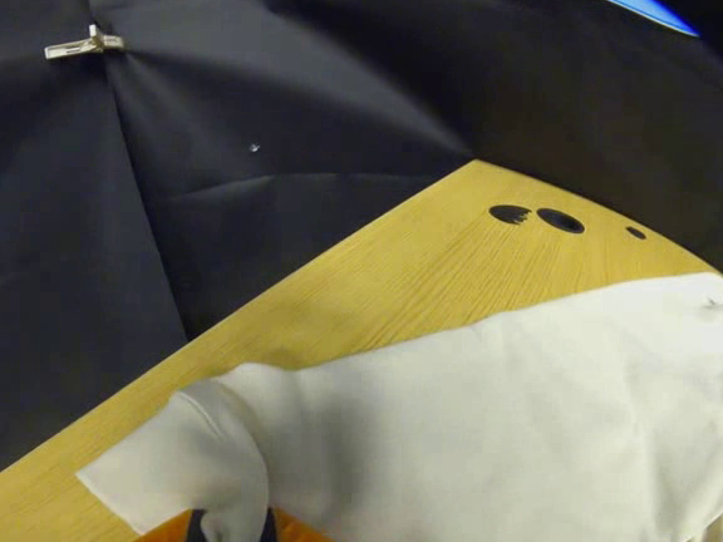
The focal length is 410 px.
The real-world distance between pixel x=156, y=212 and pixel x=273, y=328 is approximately 14.2 inches.
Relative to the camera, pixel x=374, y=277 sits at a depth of 11.7 inches.
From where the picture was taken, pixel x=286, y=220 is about 21.8 inches away.
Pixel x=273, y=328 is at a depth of 9.5 inches.
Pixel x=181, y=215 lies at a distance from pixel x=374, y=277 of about 13.5 inches.
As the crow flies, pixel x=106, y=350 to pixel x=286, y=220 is 13.5 inches.
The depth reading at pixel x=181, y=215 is 20.1 inches.
